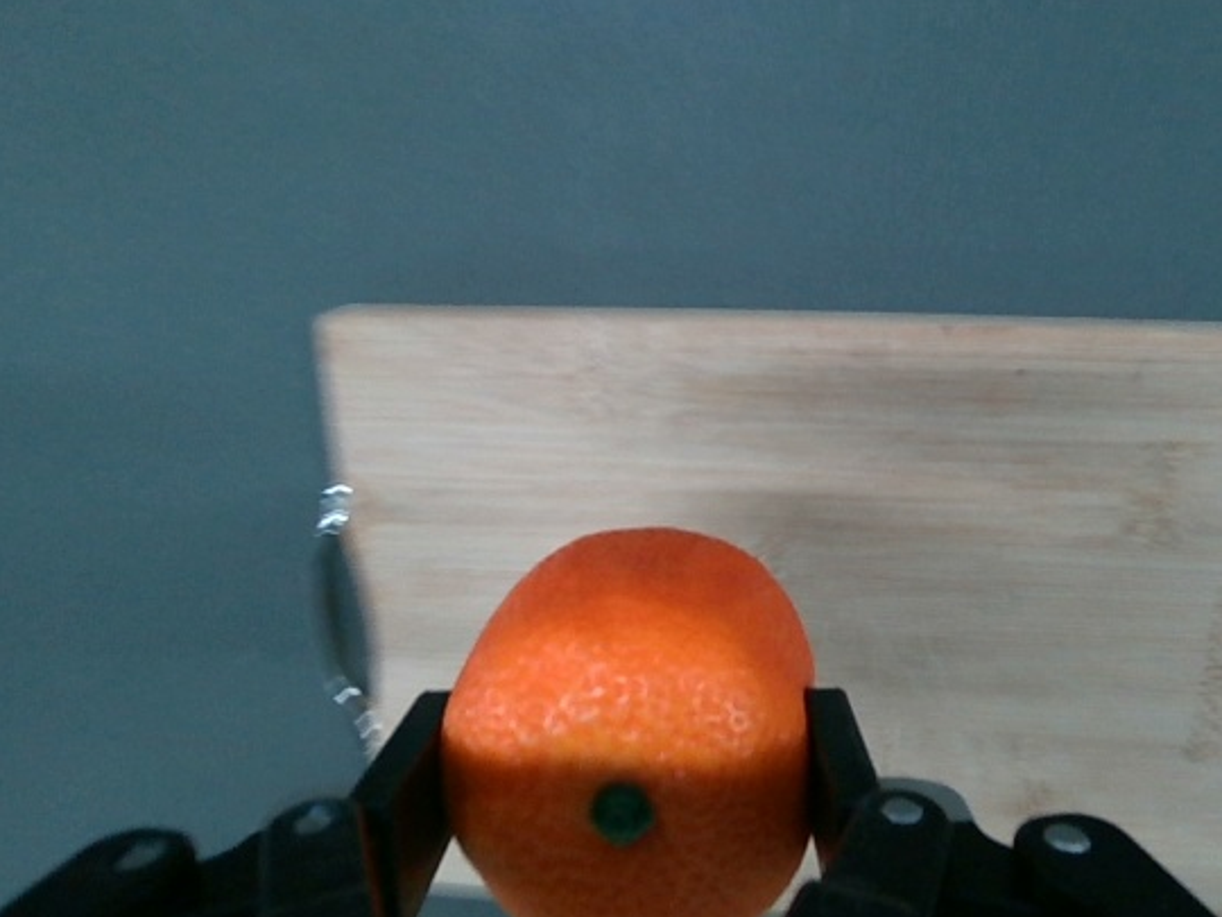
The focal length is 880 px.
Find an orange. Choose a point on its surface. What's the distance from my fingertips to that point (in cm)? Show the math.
Where the fingertips would meet: at (635, 767), depth ≈ 16.4 cm
Orange: at (625, 732), depth ≈ 12.8 cm
Ahead = object depth − fingertip depth = 12.8 − 16.4 = -3.6 cm
Right of the fingertips ≈ 0.1 cm
Down from the fingertips ≈ -1.9 cm
Straight-line distance = √(ahead² + right² + down²) = √((-3.6)² + 0.1² + (-1.9)²) = 4.1 cm
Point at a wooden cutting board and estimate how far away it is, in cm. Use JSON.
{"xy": [1048, 533], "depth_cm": 28.7}
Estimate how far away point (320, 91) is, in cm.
27.8
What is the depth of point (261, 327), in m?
0.304
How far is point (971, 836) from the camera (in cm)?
11.6
